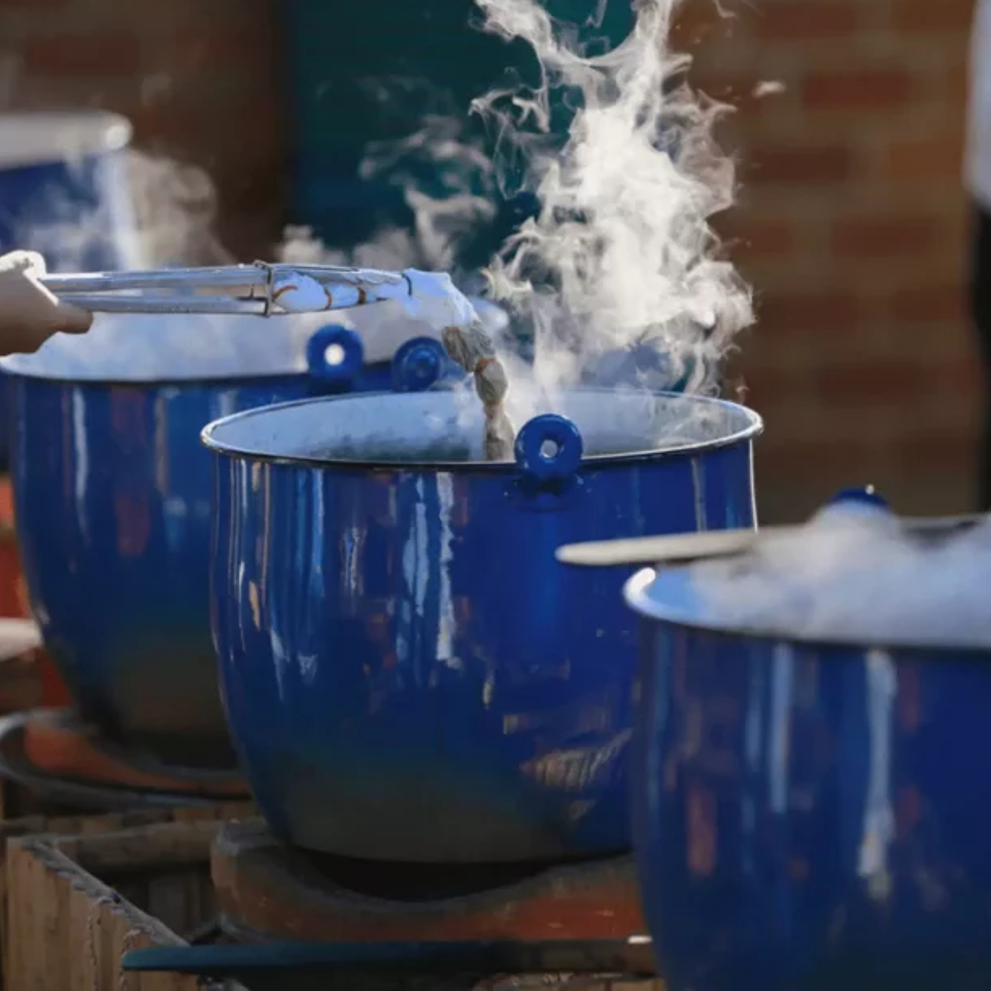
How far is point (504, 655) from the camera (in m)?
3.303
